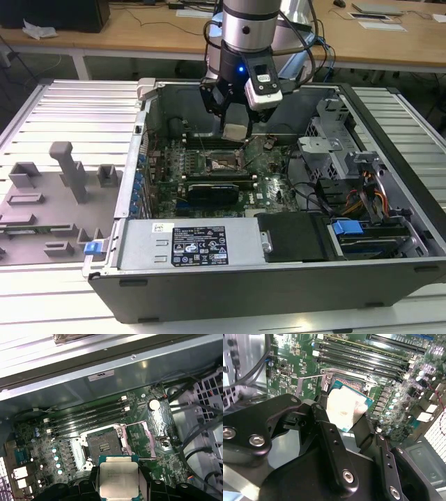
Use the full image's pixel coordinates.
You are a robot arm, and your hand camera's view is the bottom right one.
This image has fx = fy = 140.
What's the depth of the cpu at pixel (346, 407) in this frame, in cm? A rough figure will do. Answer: about 14 centimetres
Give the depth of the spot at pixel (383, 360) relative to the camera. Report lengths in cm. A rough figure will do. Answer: about 22 centimetres
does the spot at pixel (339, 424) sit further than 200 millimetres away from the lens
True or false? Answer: false
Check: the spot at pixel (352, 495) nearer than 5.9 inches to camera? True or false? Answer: true
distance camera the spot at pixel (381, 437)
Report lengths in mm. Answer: about 120 millimetres
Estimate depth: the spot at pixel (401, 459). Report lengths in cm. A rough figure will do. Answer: about 10 centimetres
